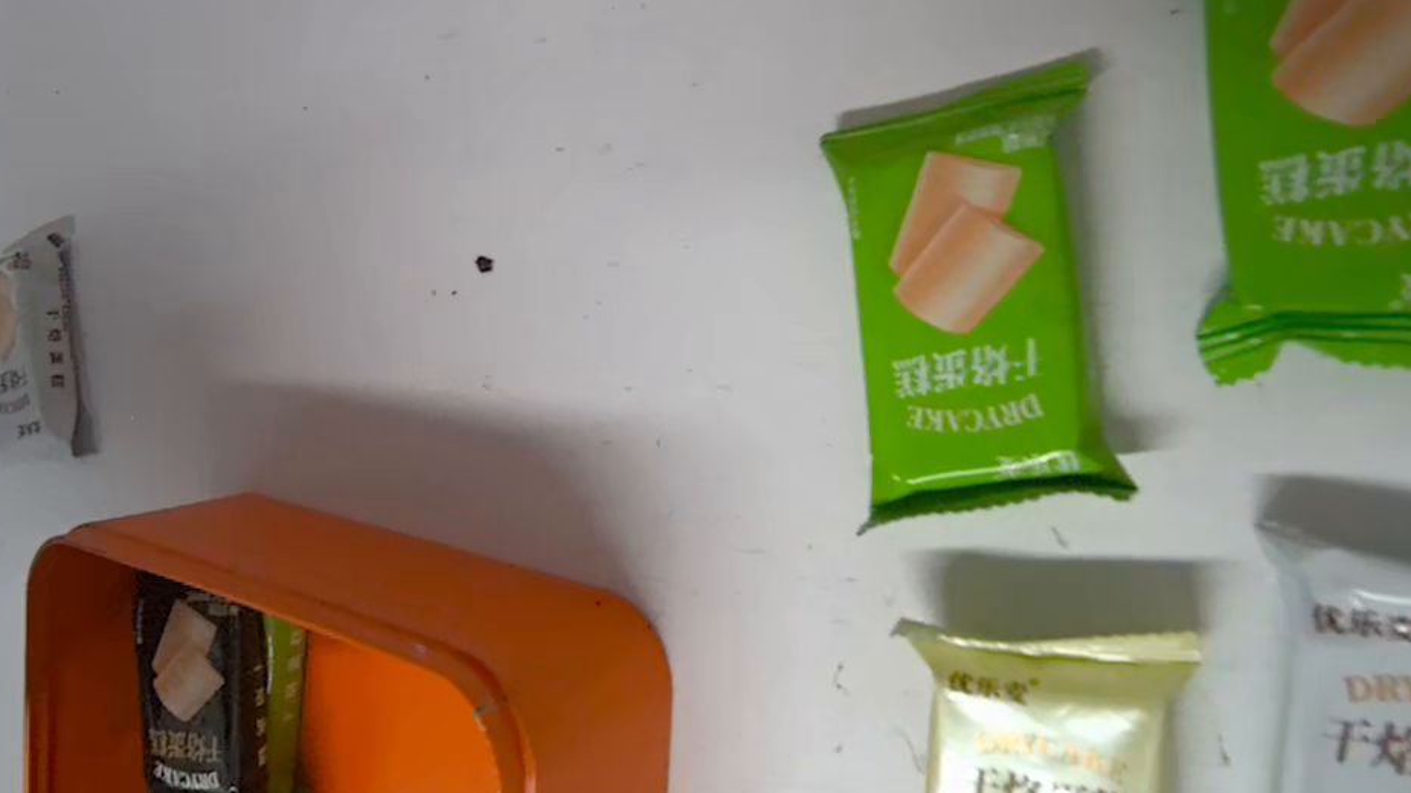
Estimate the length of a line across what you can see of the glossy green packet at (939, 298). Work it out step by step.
Actual size ≈ 4.2 cm
Edge pixels: (859, 308), (1077, 283)
Size in the image = √((1077 - 859)² + (308 - 283)²) = 219 px
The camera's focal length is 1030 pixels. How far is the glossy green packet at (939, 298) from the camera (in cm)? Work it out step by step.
Distance = focal length × actual size / size in the image = 1030 × 4.2 / 219 = 19.8 cm
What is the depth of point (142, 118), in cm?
35.8
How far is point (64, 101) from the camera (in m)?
0.384
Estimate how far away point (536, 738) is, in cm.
20.9
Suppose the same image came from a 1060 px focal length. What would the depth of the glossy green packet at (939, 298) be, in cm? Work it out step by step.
Distance = focal length × actual size / size in the image = 1060 × 4.2 / 219 = 20.3 cm
